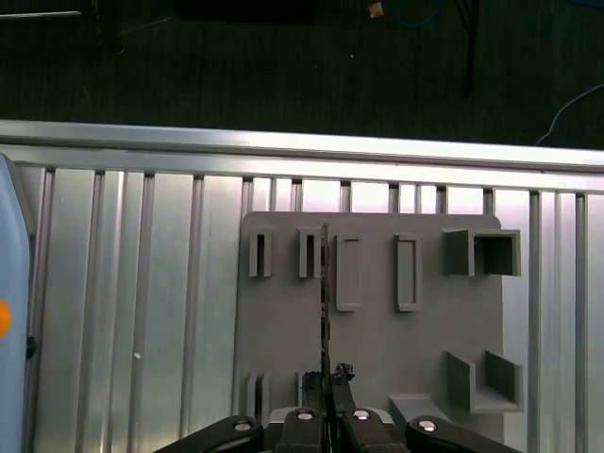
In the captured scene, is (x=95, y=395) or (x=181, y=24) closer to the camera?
(x=95, y=395)

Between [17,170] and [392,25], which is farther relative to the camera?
[392,25]

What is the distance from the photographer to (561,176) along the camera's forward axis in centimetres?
31.0

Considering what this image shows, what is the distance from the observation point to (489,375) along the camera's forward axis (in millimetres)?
287

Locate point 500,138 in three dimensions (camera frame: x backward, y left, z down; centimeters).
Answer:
(-113.1, -61.0, -28.5)

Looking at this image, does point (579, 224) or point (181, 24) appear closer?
point (579, 224)

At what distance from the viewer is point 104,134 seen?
296 millimetres

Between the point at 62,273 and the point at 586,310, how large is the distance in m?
0.423

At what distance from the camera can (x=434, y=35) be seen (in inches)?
44.88

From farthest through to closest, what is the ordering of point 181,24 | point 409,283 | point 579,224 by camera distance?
point 181,24 → point 579,224 → point 409,283

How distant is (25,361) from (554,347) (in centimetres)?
40.5

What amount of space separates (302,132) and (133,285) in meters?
0.879

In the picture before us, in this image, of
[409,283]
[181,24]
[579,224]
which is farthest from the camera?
[181,24]

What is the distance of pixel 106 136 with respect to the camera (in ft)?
0.971

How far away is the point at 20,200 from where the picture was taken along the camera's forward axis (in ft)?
0.886

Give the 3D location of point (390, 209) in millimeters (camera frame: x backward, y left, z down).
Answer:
(-306, -73, -18)

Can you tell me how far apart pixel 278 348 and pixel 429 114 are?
102.5 centimetres

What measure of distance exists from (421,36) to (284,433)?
128.1 cm

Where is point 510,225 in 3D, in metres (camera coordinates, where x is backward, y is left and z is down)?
(-0.307, -0.173, -0.005)

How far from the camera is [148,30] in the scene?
3.583ft

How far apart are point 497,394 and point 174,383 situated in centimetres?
24.4

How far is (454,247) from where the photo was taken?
0.283 meters

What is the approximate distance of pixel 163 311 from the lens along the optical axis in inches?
11.55
